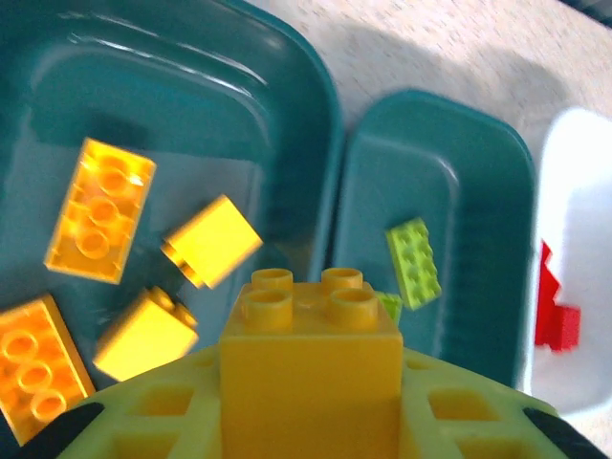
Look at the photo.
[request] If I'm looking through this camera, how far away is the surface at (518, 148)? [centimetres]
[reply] 25.9
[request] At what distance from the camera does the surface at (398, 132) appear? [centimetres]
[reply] 26.9
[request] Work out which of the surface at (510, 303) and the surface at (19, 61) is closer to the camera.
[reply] surface at (19, 61)
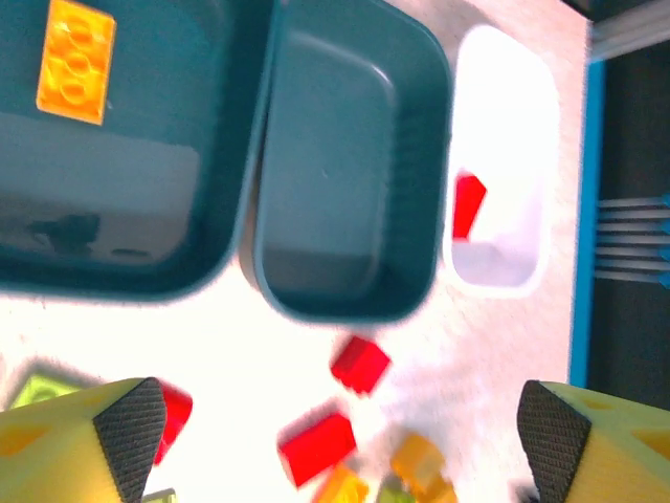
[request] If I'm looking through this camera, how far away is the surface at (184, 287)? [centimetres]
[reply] 23.6
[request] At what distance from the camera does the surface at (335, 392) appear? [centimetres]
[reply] 37.2
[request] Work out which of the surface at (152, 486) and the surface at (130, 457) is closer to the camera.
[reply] surface at (130, 457)
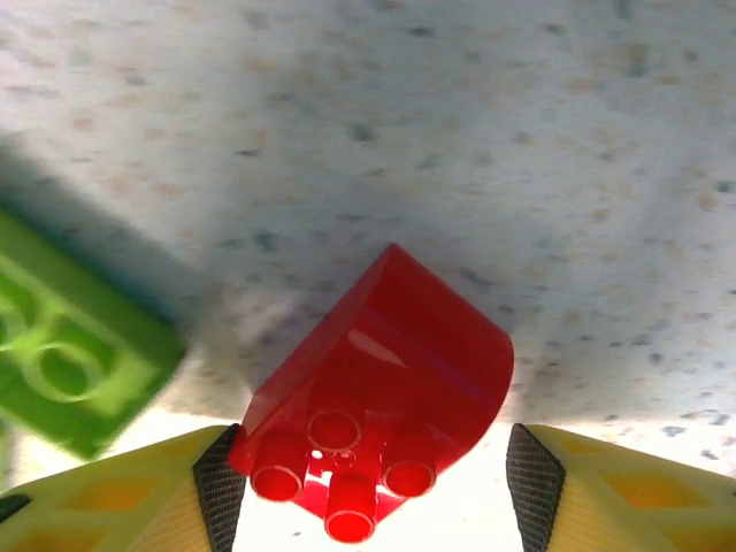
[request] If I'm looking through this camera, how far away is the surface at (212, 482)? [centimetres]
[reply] 7.6
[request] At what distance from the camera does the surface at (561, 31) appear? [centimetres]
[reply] 6.9
